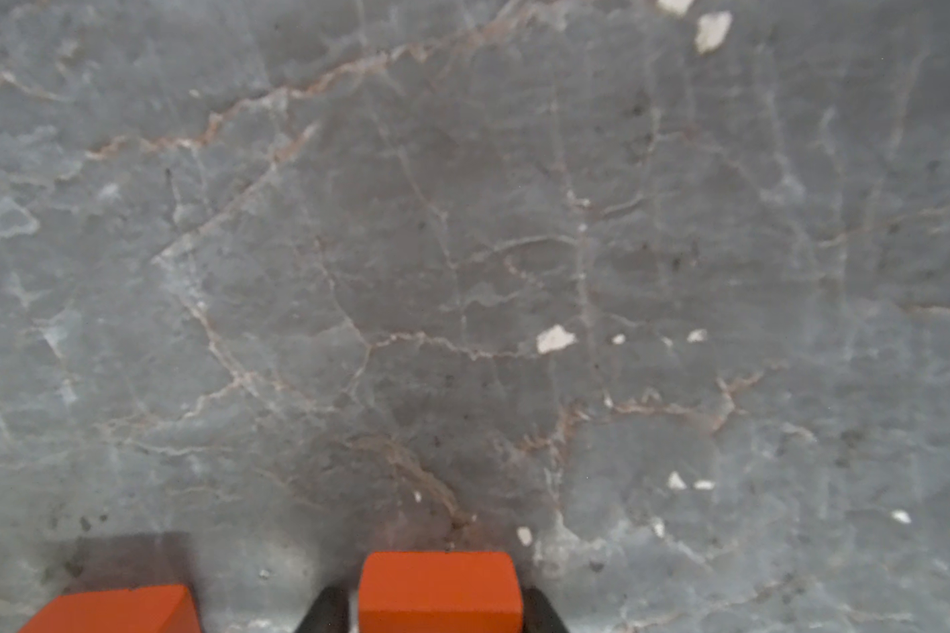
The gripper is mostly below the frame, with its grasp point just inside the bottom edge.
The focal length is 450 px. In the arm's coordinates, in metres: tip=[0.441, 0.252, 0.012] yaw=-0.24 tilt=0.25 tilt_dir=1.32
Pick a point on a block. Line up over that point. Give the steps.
Block: at (441, 603)
Where the gripper would land: (440, 607)
Gap right in the picture ≈ 0.000 m
Gap up in the picture ≈ 0.012 m
Picture right, in the arm's axes = (cos(yaw), sin(yaw)) = (cos(-0.24), sin(-0.24)) = (0.971, -0.238)
Picture up, in the arm's axes = (-sin(yaw), cos(yaw)) = (0.238, 0.971)
Move = gap right * picture right + gap up * picture up = 0.000 * (0.971, -0.238) + 0.012 * (0.238, 0.971) = (0.003, 0.012) m
New position = tip + move = (0.441, 0.252) + (0.003, 0.012) = (0.444, 0.264) m
Distance to move = sqrt(0.003^2 + 0.012^2) = 0.012 m
Lined up to begin with (within 0.02 m)? 0.012 < 0.02, so yes
